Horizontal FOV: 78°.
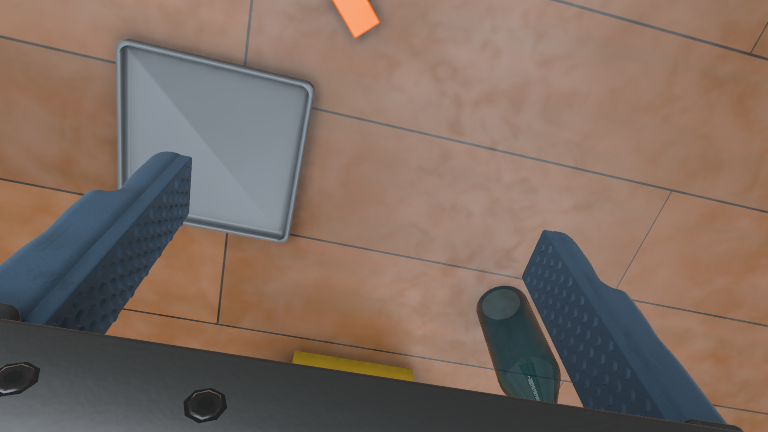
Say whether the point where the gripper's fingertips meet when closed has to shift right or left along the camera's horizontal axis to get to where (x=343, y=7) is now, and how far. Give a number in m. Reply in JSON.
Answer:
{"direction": "left", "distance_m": 0.029}

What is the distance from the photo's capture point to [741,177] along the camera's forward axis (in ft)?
1.62

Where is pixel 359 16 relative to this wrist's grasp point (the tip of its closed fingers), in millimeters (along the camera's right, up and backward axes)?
(-16, 169, -247)

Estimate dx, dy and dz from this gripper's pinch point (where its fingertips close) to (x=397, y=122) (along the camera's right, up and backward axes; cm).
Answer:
(1.7, 9.1, -30.3)

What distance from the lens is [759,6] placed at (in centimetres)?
41.7

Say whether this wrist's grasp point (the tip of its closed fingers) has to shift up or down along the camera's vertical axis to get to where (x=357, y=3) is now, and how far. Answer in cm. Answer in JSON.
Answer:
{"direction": "up", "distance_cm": 17.7}

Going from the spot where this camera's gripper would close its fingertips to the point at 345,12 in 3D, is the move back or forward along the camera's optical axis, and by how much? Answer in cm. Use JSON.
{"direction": "forward", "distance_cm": 24.5}

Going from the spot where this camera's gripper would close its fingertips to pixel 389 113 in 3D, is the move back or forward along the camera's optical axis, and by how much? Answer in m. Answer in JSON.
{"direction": "forward", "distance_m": 0.299}

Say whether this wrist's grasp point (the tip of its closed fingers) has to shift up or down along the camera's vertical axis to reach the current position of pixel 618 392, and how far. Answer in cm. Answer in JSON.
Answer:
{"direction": "down", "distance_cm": 3.7}

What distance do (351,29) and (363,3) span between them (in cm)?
2.3

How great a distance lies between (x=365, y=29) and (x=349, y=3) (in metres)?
0.02

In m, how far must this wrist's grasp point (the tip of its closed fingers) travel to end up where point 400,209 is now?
0.35

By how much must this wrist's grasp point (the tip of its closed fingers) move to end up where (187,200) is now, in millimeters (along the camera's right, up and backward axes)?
(-54, 6, 11)

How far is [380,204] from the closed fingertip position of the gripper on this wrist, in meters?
0.34

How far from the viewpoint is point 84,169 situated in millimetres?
469

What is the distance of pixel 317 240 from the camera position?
514 millimetres

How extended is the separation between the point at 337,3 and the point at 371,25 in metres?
0.03

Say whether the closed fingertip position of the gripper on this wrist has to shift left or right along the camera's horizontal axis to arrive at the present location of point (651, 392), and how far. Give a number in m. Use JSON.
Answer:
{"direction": "right", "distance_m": 0.059}

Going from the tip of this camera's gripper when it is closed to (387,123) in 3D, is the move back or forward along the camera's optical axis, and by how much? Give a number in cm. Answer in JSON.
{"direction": "forward", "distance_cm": 30.3}

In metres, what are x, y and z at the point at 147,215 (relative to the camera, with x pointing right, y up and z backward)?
(-0.056, 0.000, -0.113)
